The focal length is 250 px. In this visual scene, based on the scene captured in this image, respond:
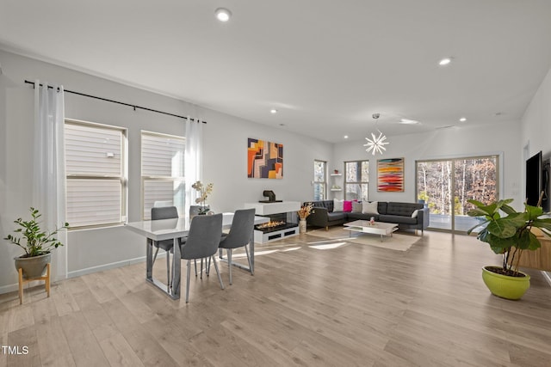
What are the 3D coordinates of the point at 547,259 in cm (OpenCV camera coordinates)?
(334, 93, 305)

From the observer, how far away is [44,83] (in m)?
3.09

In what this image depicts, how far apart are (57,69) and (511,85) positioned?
6445mm

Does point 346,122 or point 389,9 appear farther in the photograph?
point 346,122

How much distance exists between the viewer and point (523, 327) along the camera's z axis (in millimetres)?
2158

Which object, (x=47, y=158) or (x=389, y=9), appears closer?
(x=389, y=9)

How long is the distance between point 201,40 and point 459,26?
8.38 feet

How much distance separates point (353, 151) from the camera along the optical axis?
8.30m

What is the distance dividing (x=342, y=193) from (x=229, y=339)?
23.7ft

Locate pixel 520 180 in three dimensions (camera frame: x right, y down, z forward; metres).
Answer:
(5.48, -0.08, 5.55)

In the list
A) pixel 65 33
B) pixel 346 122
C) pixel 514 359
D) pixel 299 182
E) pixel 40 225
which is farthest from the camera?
pixel 299 182

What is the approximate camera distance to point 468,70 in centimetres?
325

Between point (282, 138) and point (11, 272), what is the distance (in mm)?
5569

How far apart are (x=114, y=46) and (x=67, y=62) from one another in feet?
3.03

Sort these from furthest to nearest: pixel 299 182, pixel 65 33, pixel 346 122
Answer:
pixel 299 182, pixel 346 122, pixel 65 33

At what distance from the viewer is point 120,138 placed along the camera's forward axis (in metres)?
3.85

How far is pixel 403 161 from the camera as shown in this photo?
7293 mm

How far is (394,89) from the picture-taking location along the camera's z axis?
12.9 feet

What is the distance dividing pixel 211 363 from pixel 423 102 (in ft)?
16.5

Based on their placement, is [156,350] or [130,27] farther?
[130,27]

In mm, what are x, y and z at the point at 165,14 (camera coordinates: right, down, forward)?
(-990, -1529, 2236)

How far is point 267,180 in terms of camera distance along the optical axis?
6.34m

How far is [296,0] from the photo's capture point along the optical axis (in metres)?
2.05
